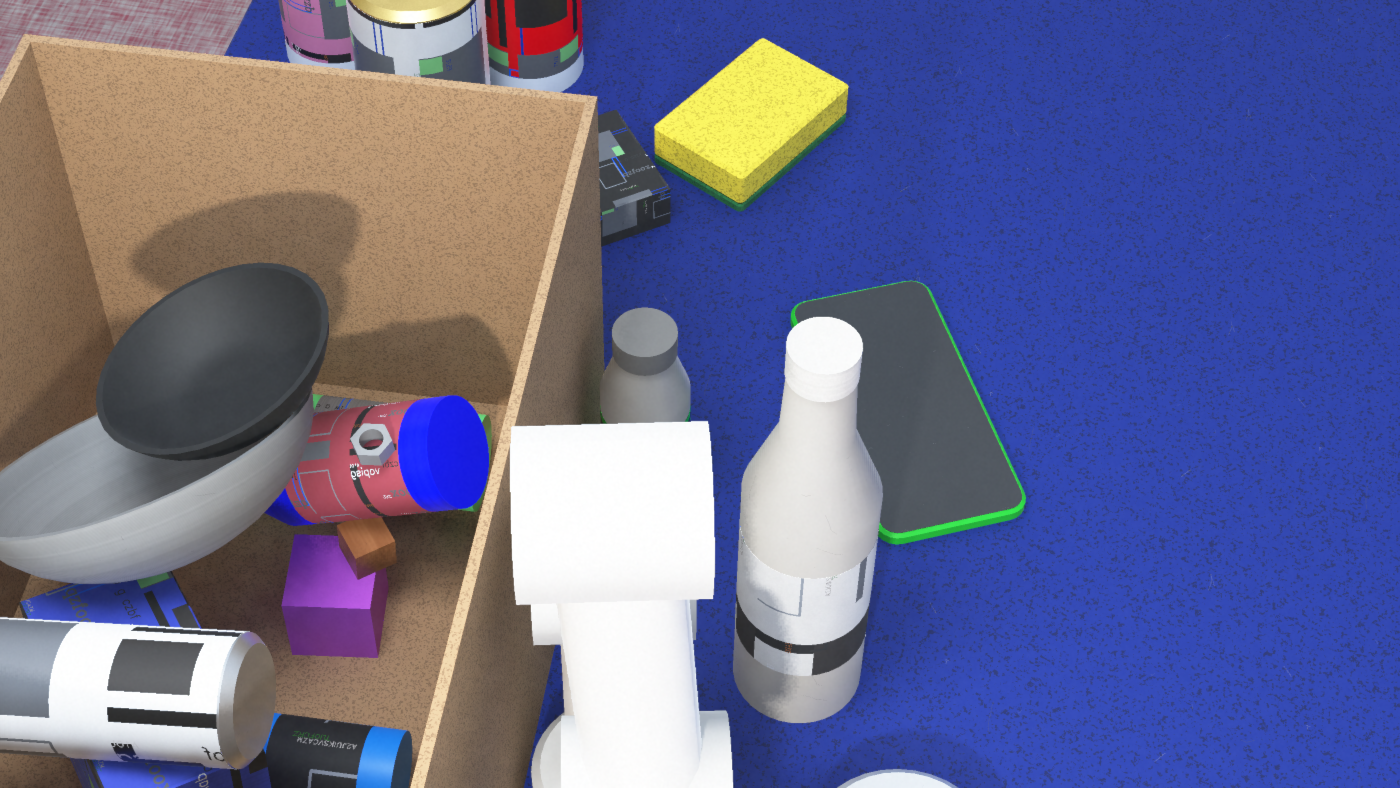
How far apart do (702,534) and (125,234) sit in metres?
0.507

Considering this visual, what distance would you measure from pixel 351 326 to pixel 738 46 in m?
0.337

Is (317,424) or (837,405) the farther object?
(317,424)

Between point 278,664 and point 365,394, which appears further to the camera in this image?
point 365,394

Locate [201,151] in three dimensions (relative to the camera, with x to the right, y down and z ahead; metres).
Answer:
(-0.231, -0.112, 1.062)

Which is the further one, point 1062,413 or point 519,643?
point 1062,413

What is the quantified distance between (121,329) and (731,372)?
1.027 ft

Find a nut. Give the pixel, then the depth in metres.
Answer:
(369, 435), 1.000 metres

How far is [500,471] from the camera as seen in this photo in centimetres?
87.2

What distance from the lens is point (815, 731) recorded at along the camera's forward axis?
1.056 metres

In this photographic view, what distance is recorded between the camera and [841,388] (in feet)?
2.953

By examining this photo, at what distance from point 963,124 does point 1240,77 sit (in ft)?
0.562

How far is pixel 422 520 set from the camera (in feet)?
3.695

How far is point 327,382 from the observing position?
1.180 meters

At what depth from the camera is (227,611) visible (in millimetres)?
1090

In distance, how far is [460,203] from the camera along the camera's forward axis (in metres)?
1.064

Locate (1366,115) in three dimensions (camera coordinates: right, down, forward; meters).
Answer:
(0.385, -0.161, 1.327)

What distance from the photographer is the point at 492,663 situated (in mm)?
902

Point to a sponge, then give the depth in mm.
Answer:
[750, 124], 1273 mm
